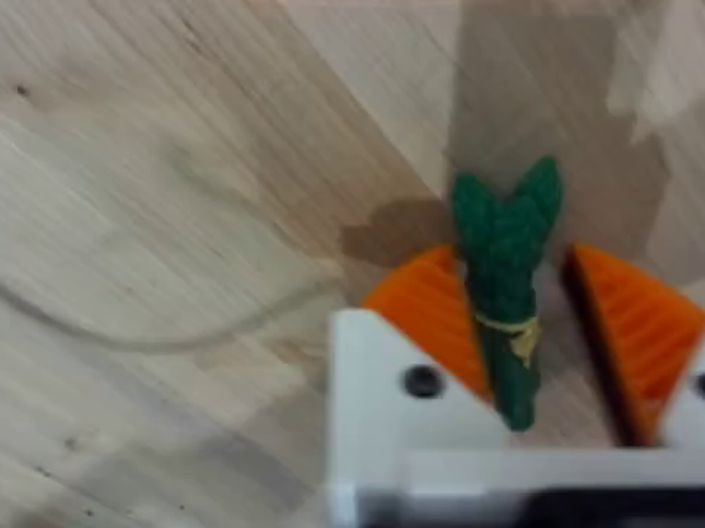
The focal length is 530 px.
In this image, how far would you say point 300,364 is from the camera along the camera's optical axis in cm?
21.7

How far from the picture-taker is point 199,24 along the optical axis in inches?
6.40

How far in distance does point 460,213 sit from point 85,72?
0.13m

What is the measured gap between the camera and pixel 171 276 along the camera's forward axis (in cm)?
20.0

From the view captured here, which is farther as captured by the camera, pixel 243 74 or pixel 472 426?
pixel 243 74

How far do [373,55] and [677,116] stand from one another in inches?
4.01

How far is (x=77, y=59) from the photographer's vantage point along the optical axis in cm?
16.8

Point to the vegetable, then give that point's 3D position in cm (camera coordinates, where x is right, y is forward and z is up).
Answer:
(503, 272), at (5.5, 19.2, -0.3)

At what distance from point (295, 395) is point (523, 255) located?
10.8 cm

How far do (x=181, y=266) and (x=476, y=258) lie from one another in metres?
0.11

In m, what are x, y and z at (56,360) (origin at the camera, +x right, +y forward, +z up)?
(-0.116, 0.217, -0.038)

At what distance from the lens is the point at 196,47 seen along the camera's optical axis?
0.17 meters

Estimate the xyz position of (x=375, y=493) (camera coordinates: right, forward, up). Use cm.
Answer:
(0.4, 9.5, -4.1)

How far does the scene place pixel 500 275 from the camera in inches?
7.58

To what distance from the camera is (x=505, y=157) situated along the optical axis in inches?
7.02

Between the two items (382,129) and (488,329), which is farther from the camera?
(488,329)

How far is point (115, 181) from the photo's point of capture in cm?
18.4

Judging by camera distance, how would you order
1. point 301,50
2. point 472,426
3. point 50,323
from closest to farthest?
point 472,426 → point 301,50 → point 50,323
